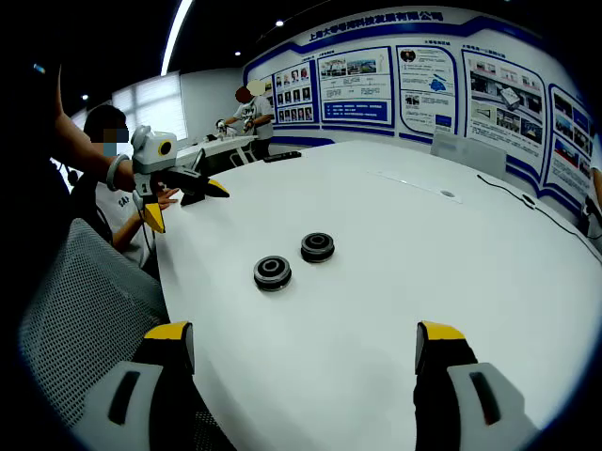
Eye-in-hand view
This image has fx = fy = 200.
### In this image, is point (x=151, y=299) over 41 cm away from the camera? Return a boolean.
false

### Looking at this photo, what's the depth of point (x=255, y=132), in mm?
I'd estimate 2292 mm.

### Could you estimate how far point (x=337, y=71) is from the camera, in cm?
Point (x=337, y=71) sits about 199.0 cm away.

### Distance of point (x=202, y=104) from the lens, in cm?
Looks like 324.1 cm.

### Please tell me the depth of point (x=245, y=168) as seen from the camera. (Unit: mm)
The depth is 690 mm.

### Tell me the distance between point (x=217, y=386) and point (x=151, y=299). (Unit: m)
It comes to 0.160 m.

